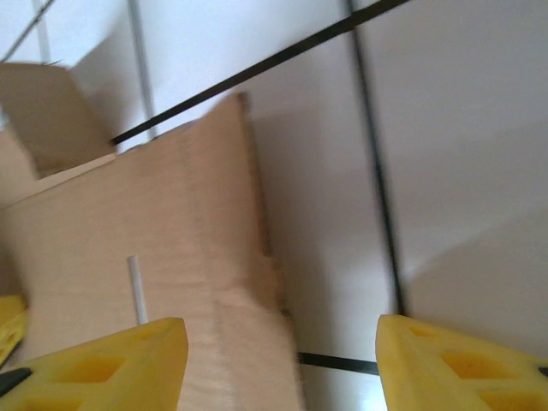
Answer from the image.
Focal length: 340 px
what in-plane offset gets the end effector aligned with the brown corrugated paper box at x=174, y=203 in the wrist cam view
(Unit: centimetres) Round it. left by 5 centimetres, up by 1 centimetre
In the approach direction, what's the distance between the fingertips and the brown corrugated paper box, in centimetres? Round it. 7 centimetres
